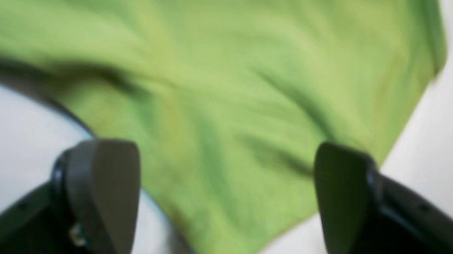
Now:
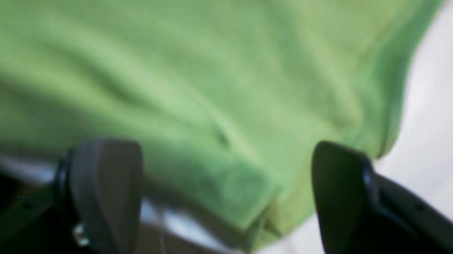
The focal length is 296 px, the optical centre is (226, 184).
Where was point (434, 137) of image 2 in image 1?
[450, 173]
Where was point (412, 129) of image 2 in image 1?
[425, 174]
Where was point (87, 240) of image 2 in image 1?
on the gripper
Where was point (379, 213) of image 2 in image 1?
on the gripper
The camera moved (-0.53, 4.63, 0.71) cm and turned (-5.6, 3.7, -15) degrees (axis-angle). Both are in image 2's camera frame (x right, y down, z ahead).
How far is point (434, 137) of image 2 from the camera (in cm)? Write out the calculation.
Same point in image 1: (450, 173)
Lens distortion: small
Corrected for the turn = (450, 173) rotated by (5.6, -3.7, 15) degrees = (420, 199)
Shift in y = 199 − 137 = 62 px
Pixels from centre = 199 − 184 = 15 px
Depth = (focal length × move down − pixels from centre × move ahead) / shift = (296 × 4.63 − 15 × 0.71) / 62 = (1370.48 − 10.65) / 62 = 1359.83 / 62 = 21.9 cm
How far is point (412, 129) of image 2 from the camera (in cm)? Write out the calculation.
Same point in image 1: (425, 174)
Lens distortion: small
Corrected for the turn = (425, 174) rotated by (5.6, -3.7, 15) degrees = (398, 194)
Shift in y = 194 − 129 = 65 px
Pixels from centre = 194 − 184 = 10 px
Depth = (focal length × move down − pixels from centre × move ahead) / shift = (296 × 4.63 − 10 × 0.71) / 65 = (1370.48 − 7.1) / 65 = 1363.38 / 65 = 21.0 cm
